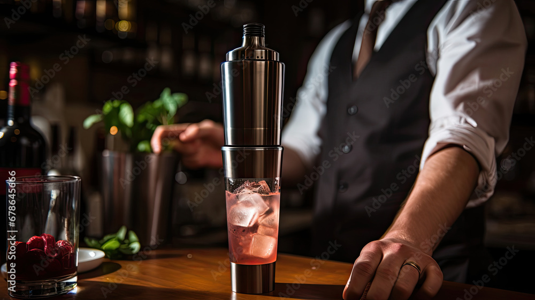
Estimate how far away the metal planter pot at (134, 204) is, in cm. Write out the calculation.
Opposite edges: (142, 152), (142, 247)
Real size ≈ 20.8 cm
Size in the image = 247 − 152 = 95 px
Focal length ≈ 400 px
Distance = focal length × real size ÷ size in the image = 400 × 20.8 ÷ 95 = 87.6 cm
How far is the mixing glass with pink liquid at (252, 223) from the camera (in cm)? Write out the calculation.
Opposite edges: (253, 193), (253, 265)
Real size ≈ 10.3 cm
Size in the image = 265 − 193 = 72 px
Distance = focal length × real size ÷ size in the image = 400 × 10.3 ÷ 72 = 57.2 cm
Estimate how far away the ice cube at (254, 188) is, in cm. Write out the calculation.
Opposite edges: (233, 191), (270, 191)
Real size ≈ 5.4 cm
Size in the image = 270 − 233 = 37 px
Distance = focal length × real size ÷ size in the image = 400 × 5.4 ÷ 37 = 58.4 cm
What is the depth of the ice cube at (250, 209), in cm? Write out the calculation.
Opposite edges: (226, 207), (269, 207)
Real size ≈ 6.0 cm
Size in the image = 269 − 226 = 43 px
Distance = focal length × real size ÷ size in the image = 400 × 6.0 ÷ 43 = 55.8 cm
